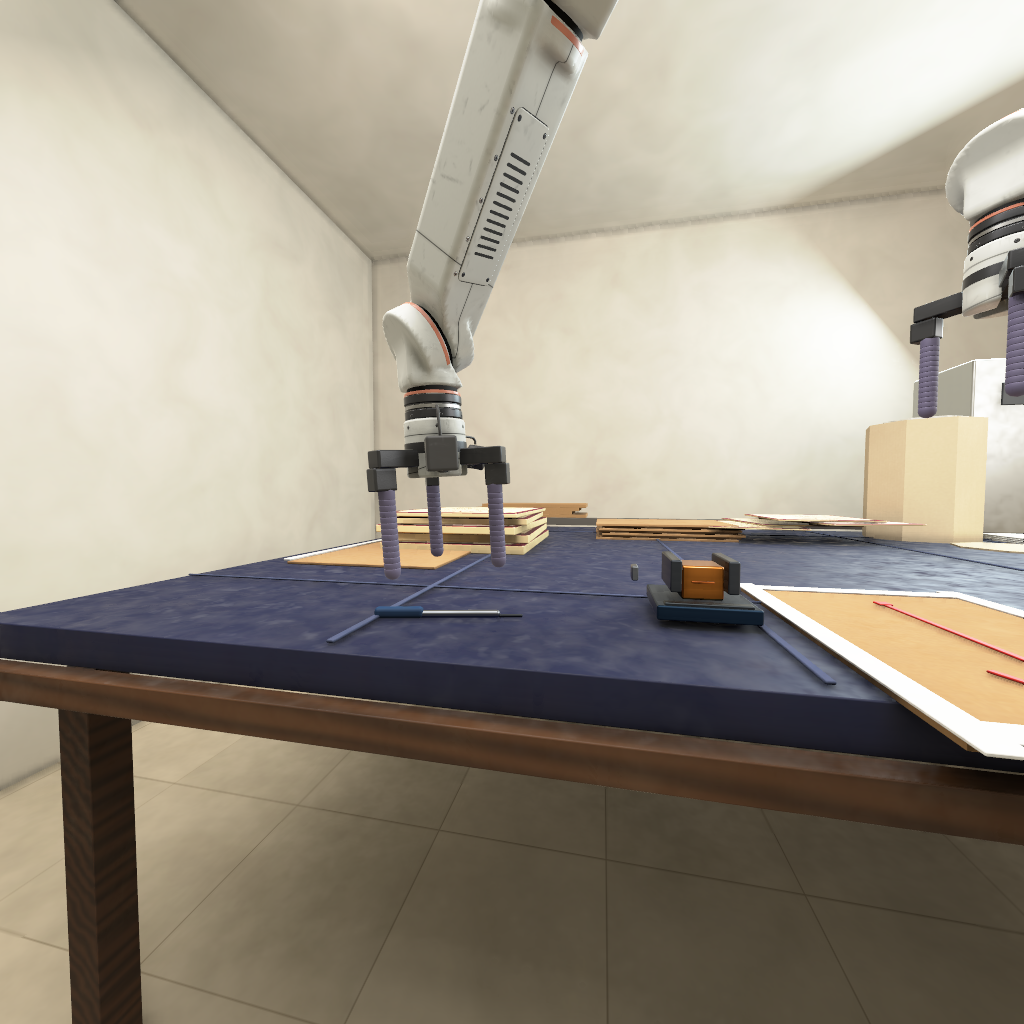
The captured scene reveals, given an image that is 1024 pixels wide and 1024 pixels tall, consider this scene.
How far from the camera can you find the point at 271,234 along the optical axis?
237.8cm

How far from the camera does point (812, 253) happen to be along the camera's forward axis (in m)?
2.75

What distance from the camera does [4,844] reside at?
1.12 m

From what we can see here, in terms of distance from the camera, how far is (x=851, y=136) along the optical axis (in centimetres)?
221.5

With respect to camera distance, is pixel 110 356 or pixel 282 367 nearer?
pixel 110 356

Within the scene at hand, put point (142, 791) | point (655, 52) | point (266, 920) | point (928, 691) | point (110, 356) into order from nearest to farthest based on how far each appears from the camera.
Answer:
point (928, 691) < point (266, 920) < point (142, 791) < point (110, 356) < point (655, 52)

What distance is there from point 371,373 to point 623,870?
3.41m

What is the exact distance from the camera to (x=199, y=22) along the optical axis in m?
1.68

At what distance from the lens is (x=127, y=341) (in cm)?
166.5

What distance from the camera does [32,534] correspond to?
4.569 ft

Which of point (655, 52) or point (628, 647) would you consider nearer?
point (628, 647)

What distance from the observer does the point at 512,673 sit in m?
0.43

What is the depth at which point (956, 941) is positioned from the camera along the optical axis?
880mm

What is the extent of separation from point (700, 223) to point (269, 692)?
359.3 cm

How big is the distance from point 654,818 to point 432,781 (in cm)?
68.3

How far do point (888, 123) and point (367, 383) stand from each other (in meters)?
3.42

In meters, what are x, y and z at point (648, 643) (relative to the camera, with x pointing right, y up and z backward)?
(0.163, -0.157, -0.504)

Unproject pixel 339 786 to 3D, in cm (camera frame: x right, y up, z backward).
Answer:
(-54.8, -87.2, -134.5)

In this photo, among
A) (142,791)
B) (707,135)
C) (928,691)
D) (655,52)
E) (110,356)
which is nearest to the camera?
(928,691)

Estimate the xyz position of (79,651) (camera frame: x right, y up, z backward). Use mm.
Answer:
(-566, -182, -554)

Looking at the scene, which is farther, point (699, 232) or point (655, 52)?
point (699, 232)

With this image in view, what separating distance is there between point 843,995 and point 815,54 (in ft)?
10.16

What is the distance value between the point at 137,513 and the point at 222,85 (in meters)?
1.98
